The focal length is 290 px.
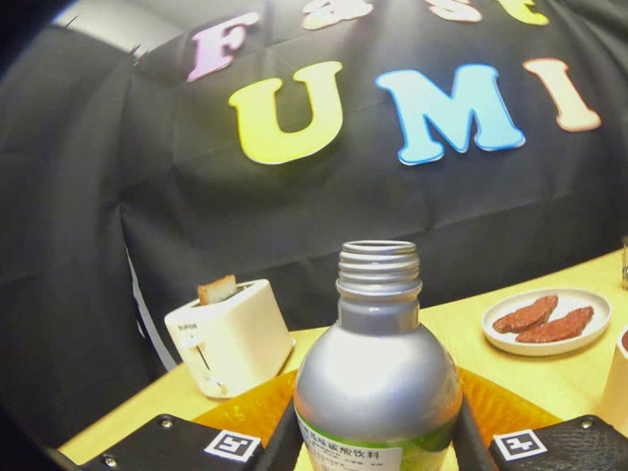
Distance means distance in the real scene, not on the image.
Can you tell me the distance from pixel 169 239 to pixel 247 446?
82.2 cm

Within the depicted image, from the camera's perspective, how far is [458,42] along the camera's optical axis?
22.16 inches

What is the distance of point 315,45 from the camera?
0.660 meters

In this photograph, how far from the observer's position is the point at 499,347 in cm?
29.1

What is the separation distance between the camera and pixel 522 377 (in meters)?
0.220

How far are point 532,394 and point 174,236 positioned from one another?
866 mm

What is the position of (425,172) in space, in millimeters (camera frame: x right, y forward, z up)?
(240, 605, 164)

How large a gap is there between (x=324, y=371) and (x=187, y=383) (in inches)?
20.05

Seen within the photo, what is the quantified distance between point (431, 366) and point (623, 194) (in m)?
0.890

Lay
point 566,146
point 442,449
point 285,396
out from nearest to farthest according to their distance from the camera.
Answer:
1. point 442,449
2. point 285,396
3. point 566,146

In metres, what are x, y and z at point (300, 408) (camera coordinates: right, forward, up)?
(-0.009, 0.093, -0.073)

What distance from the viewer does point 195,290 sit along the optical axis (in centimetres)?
77.2

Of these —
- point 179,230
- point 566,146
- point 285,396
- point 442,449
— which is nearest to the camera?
point 442,449

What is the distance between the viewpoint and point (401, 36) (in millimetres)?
600

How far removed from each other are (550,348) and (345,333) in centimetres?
29.9

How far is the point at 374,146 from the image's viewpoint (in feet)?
2.071

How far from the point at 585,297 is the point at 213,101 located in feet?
3.284

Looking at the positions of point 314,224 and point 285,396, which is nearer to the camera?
point 285,396

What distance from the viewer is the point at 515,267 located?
1.837 feet

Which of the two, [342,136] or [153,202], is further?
[153,202]

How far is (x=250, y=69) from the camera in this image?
709 mm

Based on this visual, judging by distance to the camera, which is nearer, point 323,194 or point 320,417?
point 320,417

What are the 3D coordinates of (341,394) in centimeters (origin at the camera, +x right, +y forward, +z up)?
(0.6, 8.3, -5.9)
